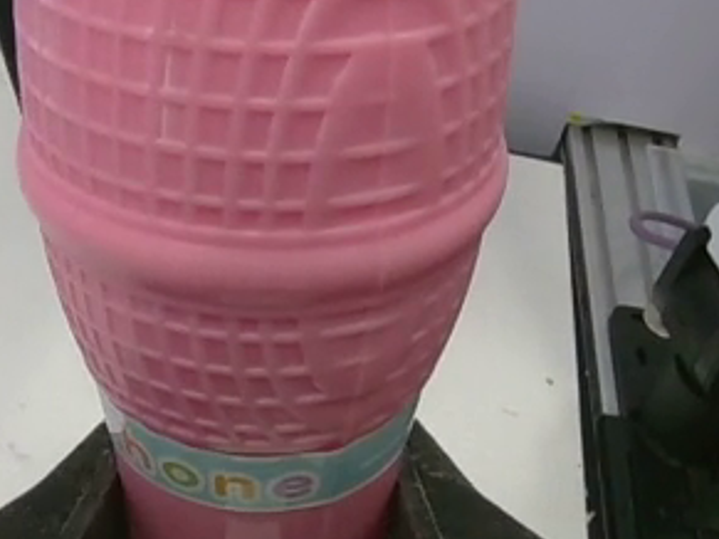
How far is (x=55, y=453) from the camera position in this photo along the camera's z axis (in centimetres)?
50.2

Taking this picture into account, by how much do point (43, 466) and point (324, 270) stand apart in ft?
1.50

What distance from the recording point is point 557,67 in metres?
0.77

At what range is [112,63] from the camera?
0.243ft

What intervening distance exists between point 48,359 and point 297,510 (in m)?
0.47

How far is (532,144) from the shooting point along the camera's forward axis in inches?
32.25

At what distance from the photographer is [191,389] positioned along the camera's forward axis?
9.0cm

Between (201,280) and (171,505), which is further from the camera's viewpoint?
(171,505)

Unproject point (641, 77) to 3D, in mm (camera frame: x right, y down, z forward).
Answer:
(218, -148, 771)

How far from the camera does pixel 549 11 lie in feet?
2.41

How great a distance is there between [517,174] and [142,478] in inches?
26.28

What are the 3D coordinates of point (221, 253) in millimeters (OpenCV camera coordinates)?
(-11, -1, 79)

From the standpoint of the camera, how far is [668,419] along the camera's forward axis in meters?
0.55

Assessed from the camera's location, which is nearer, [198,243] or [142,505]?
[198,243]

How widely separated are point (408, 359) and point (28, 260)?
54.2cm

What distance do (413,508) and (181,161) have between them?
0.05 meters

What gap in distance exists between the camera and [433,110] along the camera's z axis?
79mm

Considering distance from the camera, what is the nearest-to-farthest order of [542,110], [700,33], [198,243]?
[198,243], [700,33], [542,110]

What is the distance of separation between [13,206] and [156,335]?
58.0cm

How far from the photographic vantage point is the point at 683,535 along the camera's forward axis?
52.5cm

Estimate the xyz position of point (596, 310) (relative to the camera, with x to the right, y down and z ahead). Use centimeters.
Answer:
(15.6, 2.7, 64.8)

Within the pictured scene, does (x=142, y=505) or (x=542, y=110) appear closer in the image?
(x=142, y=505)

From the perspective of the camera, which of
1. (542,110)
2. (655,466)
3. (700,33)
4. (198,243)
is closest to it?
(198,243)
